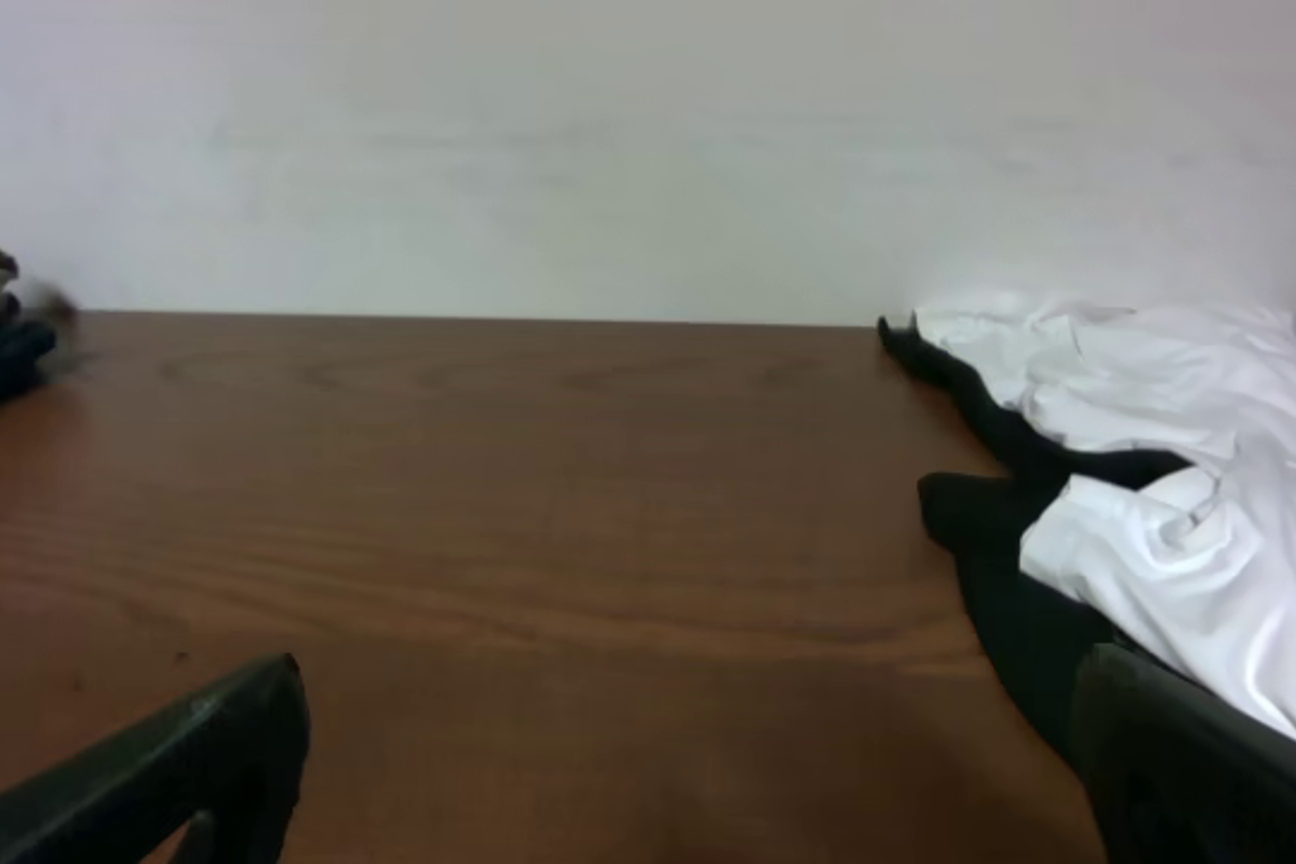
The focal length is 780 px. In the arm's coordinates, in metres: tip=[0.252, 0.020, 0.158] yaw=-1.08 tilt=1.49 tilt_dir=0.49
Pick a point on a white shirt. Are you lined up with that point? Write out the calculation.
White shirt: pixel (1266, 529)
Where the gripper would land if lowered straight down: below the image
Gap right in the image ≈ 0.237 m
Gap up in the image ≈ 0.195 m
Image right, in the arm's axes = (cos(yaw), sin(yaw)) = (cos(-1.08), sin(-1.08)) = (0.471, -0.882)
Image up, in the arm's axes = (-sin(yaw), cos(yaw)) = (0.882, 0.471)
Move = gap right * image right + gap up * image up = 0.237 * (0.471, -0.882) + 0.195 * (0.882, 0.471) = (0.284, -0.117) m
Target = tip + move = (0.252, 0.020) + (0.284, -0.117) = (0.536, -0.097) m
Distance to move = sqrt(0.284^2 + (-0.117)^2) = 0.307 m
Lined up (within 0.02 m)? 0.307 >= 0.02, so no
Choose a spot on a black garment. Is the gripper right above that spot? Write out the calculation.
Black garment: pixel (1023, 606)
Where the gripper would land if lowered straight down: below the image
Gap right in the image ≈ 0.141 m
Gap up in the image ≈ 0.192 m
Image right, in the arm's axes = (cos(yaw), sin(yaw)) = (cos(-1.08), sin(-1.08)) = (0.471, -0.882)
Image up, in the arm's axes = (-sin(yaw), cos(yaw)) = (0.882, 0.471)
Move = gap right * image right + gap up * image up = 0.141 * (0.471, -0.882) + 0.192 * (0.882, 0.471) = (0.236, -0.034) m
Target = tip + move = (0.252, 0.020) + (0.236, -0.034) = (0.488, -0.014) m
Distance to move = sqrt(0.236^2 + (-0.034)^2) = 0.238 m
Lined up (within 0.02 m)? 0.238 >= 0.02, so no
